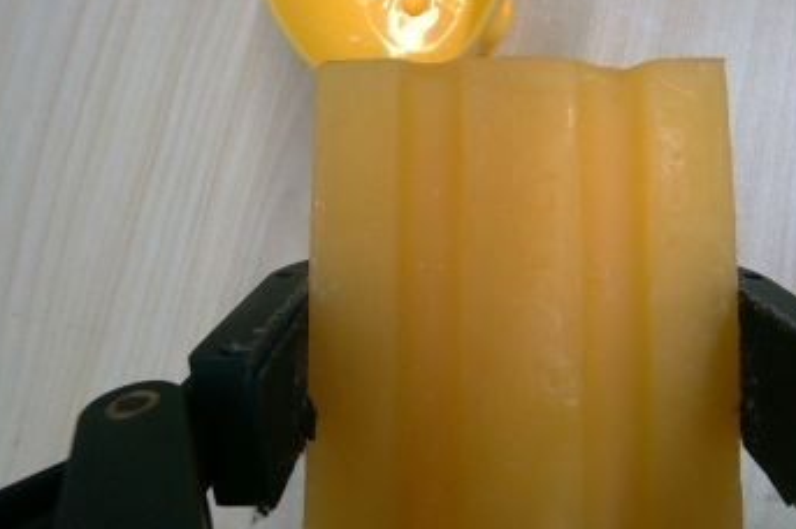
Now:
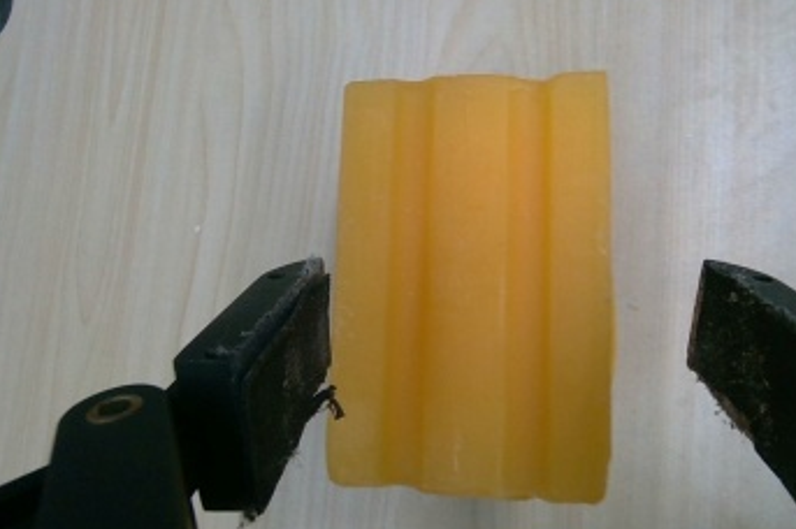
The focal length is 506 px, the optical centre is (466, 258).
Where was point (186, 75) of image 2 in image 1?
out of view
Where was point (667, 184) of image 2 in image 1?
out of view
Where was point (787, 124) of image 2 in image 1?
out of view
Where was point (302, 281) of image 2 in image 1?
on the gripper
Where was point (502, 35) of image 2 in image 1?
out of view
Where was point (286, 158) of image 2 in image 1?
out of view
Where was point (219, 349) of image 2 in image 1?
on the gripper
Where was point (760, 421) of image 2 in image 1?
on the gripper
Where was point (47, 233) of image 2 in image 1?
out of view
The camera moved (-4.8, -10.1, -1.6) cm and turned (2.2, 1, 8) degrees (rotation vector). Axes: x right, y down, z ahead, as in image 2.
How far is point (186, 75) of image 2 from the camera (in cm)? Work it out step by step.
Match in image 1: out of view, so can't triangulate
Depth ≈ 24.3 cm
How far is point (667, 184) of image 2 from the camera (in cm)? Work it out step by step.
Match in image 1: out of view, so can't triangulate
Depth ≈ 20.6 cm
